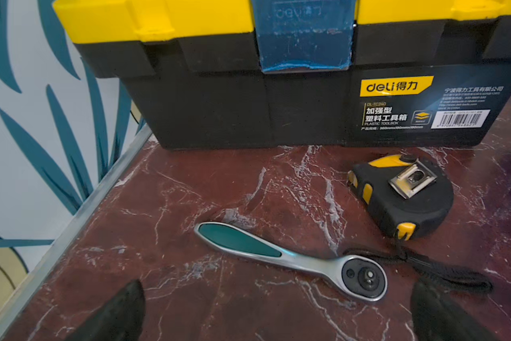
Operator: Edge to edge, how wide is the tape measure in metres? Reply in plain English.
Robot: Around 0.07 m across.
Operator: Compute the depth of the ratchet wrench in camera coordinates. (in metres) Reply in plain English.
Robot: 0.20 m, roughly.
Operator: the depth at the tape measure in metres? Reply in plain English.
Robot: Roughly 0.20 m from the viewpoint.
